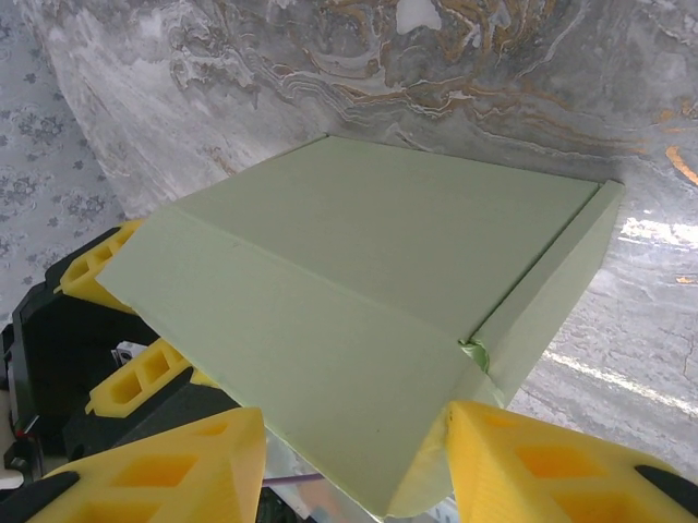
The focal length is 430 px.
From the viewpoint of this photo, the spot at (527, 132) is 16.5 centimetres away.
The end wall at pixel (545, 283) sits 11.8 centimetres from the camera.
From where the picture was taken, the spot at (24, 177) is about 55.0 centimetres away.
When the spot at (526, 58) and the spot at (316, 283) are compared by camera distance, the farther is the spot at (526, 58).
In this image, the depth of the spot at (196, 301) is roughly 14.0 centimetres.
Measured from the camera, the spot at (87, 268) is 19.3 centimetres away.
